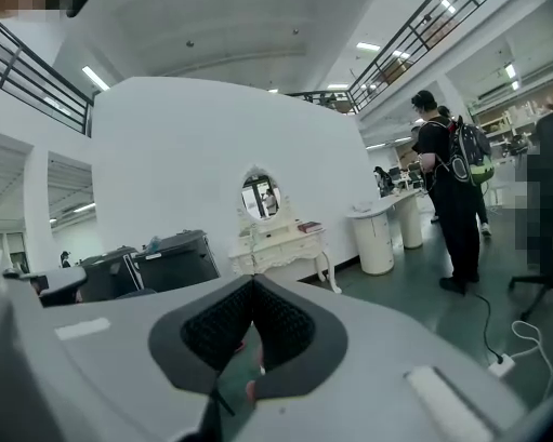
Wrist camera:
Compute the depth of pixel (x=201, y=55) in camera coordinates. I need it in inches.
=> 118.0 in
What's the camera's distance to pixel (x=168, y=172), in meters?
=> 1.608 m
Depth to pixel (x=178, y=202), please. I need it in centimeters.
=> 165.9 cm
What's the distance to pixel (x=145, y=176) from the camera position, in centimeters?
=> 155.0 cm
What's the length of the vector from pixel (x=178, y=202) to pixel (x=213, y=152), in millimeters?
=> 723 mm
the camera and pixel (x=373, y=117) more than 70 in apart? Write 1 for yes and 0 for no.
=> 1
